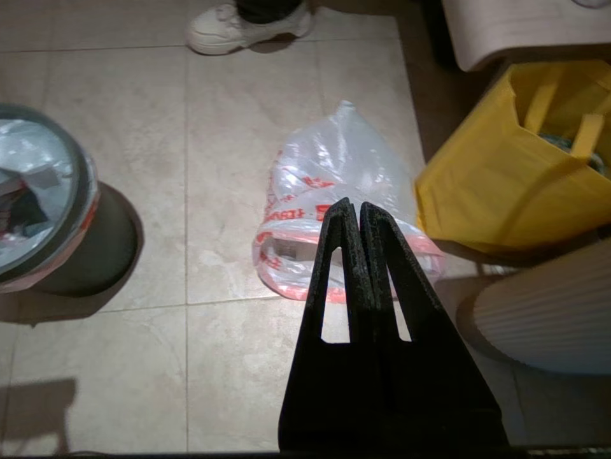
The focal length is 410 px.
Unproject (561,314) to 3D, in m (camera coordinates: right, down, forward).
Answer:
(0.304, 0.101, 0.468)

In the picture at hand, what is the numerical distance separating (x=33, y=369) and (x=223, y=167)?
1.653 feet

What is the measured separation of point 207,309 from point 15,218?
351mm

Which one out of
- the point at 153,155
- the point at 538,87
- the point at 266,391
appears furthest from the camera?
the point at 153,155

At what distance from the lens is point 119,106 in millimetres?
908

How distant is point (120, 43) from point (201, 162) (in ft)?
1.185

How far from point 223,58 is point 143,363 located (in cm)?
66.2

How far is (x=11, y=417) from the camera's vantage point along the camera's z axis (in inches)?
28.55

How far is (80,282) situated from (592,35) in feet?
2.758

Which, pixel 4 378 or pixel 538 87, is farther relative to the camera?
pixel 4 378

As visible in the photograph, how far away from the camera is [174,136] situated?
0.885 m

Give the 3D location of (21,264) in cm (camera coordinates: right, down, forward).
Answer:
(-35.3, 4.4, 52.8)

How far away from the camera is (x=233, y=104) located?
0.906m

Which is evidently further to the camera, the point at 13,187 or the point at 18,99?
the point at 18,99

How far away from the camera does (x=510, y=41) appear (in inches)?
19.49

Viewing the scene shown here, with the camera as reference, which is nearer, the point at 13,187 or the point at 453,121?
the point at 13,187

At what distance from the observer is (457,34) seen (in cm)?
56.2

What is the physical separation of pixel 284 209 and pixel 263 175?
162 mm

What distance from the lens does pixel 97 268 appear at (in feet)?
2.305

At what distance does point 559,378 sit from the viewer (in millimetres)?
747

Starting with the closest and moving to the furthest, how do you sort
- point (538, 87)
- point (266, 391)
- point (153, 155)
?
1. point (538, 87)
2. point (266, 391)
3. point (153, 155)

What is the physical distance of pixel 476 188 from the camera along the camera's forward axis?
0.627 metres

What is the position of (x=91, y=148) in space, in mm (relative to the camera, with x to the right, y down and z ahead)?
(-445, -170, 880)
